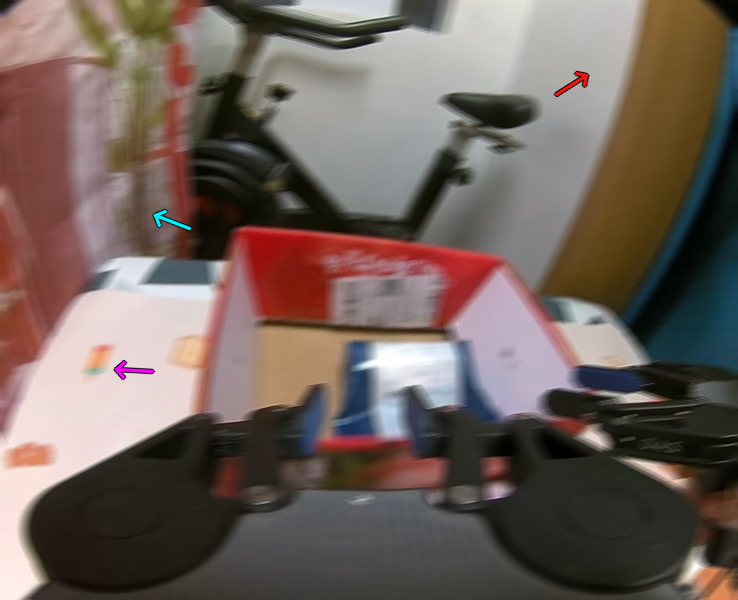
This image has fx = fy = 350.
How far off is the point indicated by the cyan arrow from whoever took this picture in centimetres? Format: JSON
{"result_cm": 54.5}
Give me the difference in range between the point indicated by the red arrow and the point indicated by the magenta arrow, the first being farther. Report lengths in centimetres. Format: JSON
{"result_cm": 26.4}
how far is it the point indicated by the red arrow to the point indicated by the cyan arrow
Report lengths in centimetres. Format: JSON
{"result_cm": 101.6}
